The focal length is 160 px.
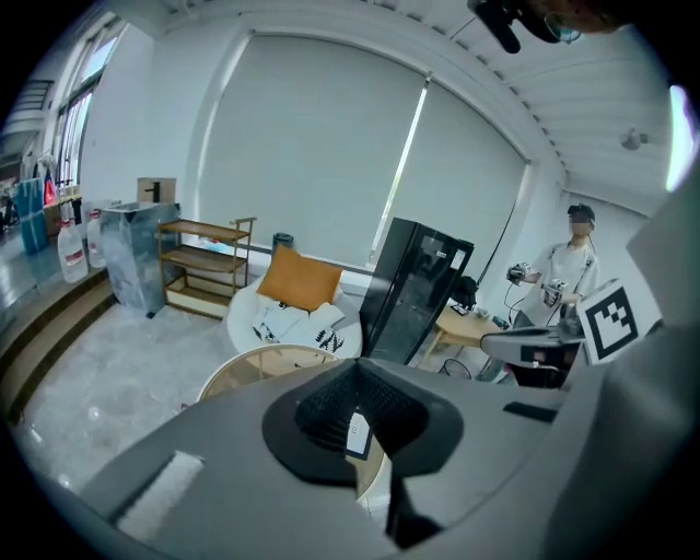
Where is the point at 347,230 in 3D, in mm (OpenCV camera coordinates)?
(-47, -415, 1418)

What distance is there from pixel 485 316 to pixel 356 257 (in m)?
1.46

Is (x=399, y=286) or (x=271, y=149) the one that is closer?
(x=399, y=286)

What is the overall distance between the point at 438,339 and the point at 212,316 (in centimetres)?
170.8

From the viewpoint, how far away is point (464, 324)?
1202 mm

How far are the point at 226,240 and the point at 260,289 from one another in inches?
15.16

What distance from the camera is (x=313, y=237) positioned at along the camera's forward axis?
1.40 meters

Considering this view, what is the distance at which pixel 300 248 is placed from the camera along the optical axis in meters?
1.42

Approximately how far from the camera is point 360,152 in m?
1.14

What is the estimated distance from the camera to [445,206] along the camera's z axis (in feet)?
4.74

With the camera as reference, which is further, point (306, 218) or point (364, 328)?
point (306, 218)

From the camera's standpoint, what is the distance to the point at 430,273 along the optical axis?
0.81 metres

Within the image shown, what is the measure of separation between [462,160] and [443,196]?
0.44 meters

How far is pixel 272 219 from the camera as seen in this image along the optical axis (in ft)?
4.17

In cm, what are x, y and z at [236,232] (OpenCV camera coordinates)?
(-70.0, -27.2, 86.2)

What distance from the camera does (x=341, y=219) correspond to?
1.37m

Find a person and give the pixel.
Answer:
[569, 268]

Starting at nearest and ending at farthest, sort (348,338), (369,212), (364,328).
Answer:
(348,338) → (364,328) → (369,212)
